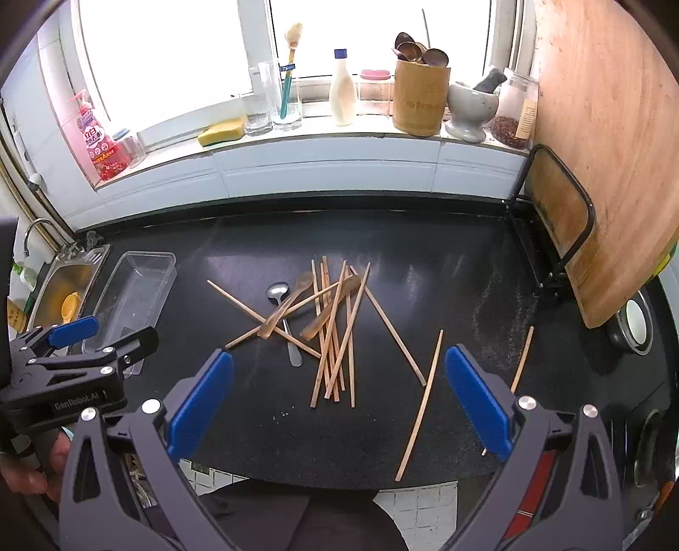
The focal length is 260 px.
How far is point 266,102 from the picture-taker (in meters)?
0.416

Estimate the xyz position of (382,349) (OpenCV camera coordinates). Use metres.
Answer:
(0.064, 0.108, 0.381)

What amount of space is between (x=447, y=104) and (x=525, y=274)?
36.8cm

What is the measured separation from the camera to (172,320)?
0.423 metres

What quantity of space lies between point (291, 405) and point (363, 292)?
8.52 inches

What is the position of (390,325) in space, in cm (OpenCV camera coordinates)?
(7.8, 7.4, 39.9)

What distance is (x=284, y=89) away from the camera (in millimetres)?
375

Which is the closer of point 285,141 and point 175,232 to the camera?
point 285,141

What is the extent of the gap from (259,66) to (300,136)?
0.179m

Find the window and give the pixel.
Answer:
(169, 63)

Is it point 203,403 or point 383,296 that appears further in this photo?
point 383,296

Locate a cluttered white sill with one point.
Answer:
(316, 129)

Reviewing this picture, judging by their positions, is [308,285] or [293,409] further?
[308,285]

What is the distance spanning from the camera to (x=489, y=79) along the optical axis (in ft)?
0.986

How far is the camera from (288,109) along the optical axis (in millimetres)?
415

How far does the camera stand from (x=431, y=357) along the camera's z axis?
36.8 cm

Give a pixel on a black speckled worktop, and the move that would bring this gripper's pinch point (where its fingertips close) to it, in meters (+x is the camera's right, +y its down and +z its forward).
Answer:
[446, 296], offset (0.182, -0.005, 0.295)

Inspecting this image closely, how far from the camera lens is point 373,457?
0.961 ft

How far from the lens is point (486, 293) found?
1.384 ft

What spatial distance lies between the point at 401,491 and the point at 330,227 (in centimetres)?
103.2
